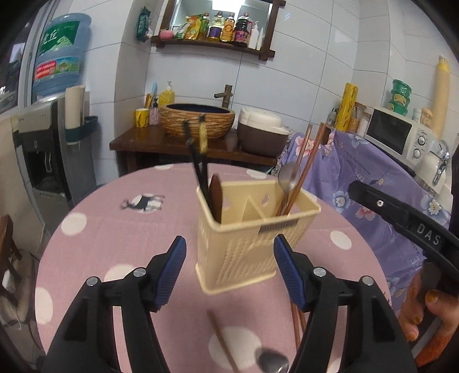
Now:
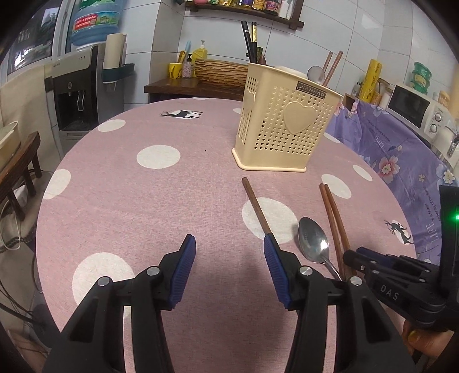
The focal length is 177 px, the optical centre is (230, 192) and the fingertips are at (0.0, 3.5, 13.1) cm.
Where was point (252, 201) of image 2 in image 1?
[217, 334]
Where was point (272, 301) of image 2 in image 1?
out of view
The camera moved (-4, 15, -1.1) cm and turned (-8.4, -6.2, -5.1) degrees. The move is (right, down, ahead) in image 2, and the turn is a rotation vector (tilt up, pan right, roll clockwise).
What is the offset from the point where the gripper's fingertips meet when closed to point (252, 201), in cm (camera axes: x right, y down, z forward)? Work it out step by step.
Same point in image 1: (217, 334)
Lens distortion: too large to triangulate
Estimated depth ≈ 21.4 cm
Right of the camera = (x − centre x) × depth ÷ focal length = (252 − 230) × 21.4 ÷ 177 = 2.7 cm
Down from the camera = (y − centre y) × depth ÷ focal length = (201 − 192) × 21.4 ÷ 177 = 1.1 cm
Offset = (right, down, depth) − fingertips = (2.7, 1.1, 21.4) − (0.0, 3.5, 13.1) = (2.7, -2.4, 8.3) cm
Is that point where the fingertips would close? no
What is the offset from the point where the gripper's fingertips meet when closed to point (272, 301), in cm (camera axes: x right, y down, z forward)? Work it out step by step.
Same point in image 1: out of view, so can't triangulate
Estimated depth ≈ 13.1 cm
Right of the camera ≈ 3.7 cm
Down from the camera ≈ 9.6 cm
Offset = (right, down, depth) − fingertips = (3.7, 9.6, 13.1) − (0.0, 3.5, 13.1) = (3.7, 6.1, 0.0) cm
Is that point where the fingertips would close? no
